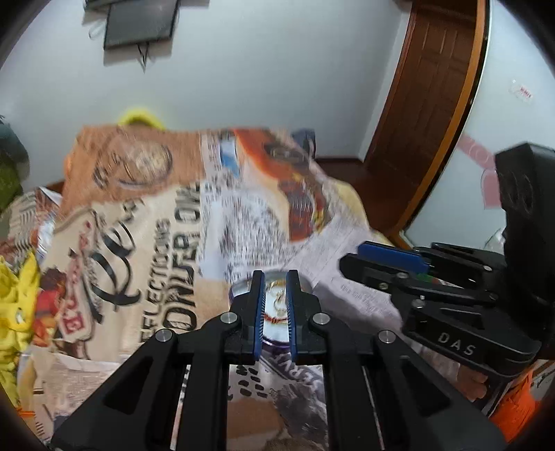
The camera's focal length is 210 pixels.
- depth of the point at (198, 73) (inches): 38.0
- the point at (384, 64) / the point at (239, 380) distance (inches): 90.9
- which nearer the point at (384, 64) vs the point at (391, 327): point at (391, 327)
- nearest pick (the point at (185, 250), the point at (455, 198)): point at (185, 250)
- closer one (the point at (269, 245), the point at (239, 380)): point at (239, 380)
